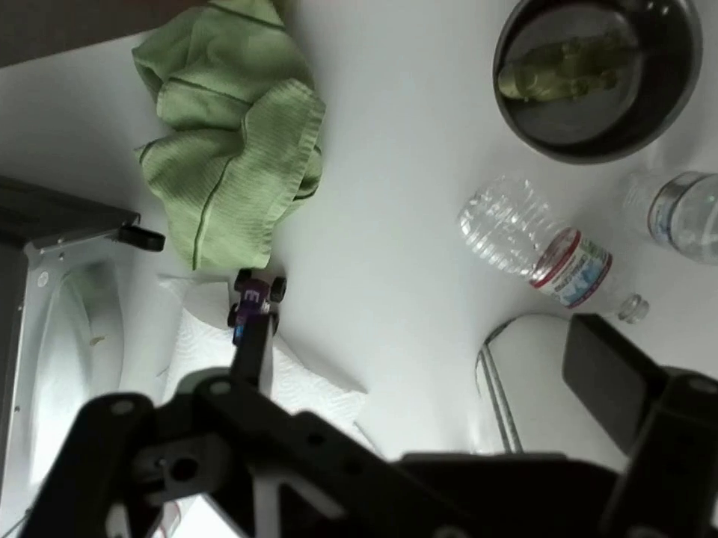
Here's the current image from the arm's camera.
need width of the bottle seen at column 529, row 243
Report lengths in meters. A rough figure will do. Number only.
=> 0.07
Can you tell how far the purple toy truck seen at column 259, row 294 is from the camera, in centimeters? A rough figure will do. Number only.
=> 56
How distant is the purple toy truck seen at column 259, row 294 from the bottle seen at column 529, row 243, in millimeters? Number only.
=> 273
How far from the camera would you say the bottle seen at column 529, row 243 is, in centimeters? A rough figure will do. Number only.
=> 54
